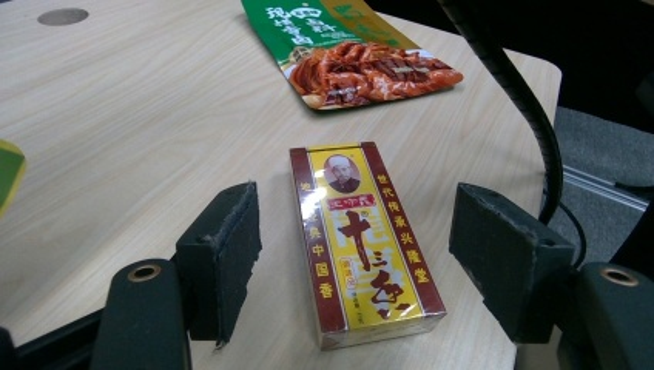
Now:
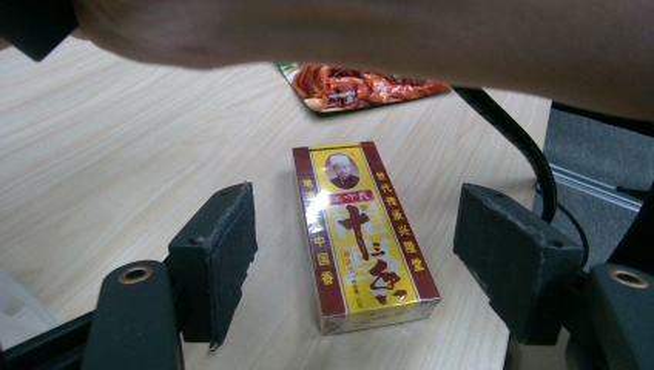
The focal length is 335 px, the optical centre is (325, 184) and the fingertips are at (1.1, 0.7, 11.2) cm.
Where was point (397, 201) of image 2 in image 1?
[399, 206]
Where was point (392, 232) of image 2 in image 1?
[395, 239]
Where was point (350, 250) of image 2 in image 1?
[351, 260]
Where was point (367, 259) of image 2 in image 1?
[369, 270]
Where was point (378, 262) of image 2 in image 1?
[380, 273]
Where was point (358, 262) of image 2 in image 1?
[359, 273]
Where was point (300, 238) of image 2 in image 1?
[297, 245]
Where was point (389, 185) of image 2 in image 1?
[391, 189]
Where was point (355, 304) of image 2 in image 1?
[356, 319]
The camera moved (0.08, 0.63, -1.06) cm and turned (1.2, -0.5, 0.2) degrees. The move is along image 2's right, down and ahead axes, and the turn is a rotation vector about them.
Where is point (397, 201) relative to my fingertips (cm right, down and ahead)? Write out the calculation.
Match in image 1: (399, 206)
Lens distortion: small
With the camera's turn undone = (399, 206) rotated by (-1.2, 0.5, -0.2) degrees = (402, 213)
Shift in y = 213 - 201 = 12 px
Pixels from centre = 213 - 184 = 29 px
Depth = (focal length · move down - pixels from centre · move ahead) / shift = (335 · 0.63 - 29 · (-1.06)) / 12 = (211.05 - (-30.74)) / 12 = 241.79 / 12 = 20.1 cm
Right of the camera = (x - centre x) · depth / focal length = (397 - 325) · 20.1 / 335 = 4.3 cm
Down from the camera = (y - centre y) · depth / focal length = (201 - 184) · 20.1 / 335 = 1.0 cm
From the fingertips = (right, down, depth) - fingertips = (4.3, 1.0, 20.1) - (1.1, 0.7, 11.2) = (3.2, 0.3, 8.9) cm
If I closed now, would that point be between the fingertips? no
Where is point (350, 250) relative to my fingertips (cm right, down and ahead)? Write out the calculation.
Match in image 1: (351, 260)
Lens distortion: small
With the camera's turn undone = (351, 260) rotated by (-1.2, 0.5, -0.2) degrees = (354, 267)
Shift in y = 267 - 250 = 17 px
Pixels from centre = 267 - 184 = 83 px
Depth = (focal length · move down - pixels from centre · move ahead) / shift = (335 · 0.63 - 83 · (-1.06)) / 17 = (211.05 - (-87.98)) / 17 = 299.03 / 17 = 17.6 cm
Right of the camera = (x - centre x) · depth / focal length = (350 - 325) · 17.6 / 335 = 1.3 cm
Down from the camera = (y - centre y) · depth / focal length = (250 - 184) · 17.6 / 335 = 3.5 cm
From the fingertips = (right, down, depth) - fingertips = (1.3, 3.5, 17.6) - (1.1, 0.7, 11.2) = (0.2, 2.8, 6.4) cm
If I closed now, would that point be between the fingertips? no
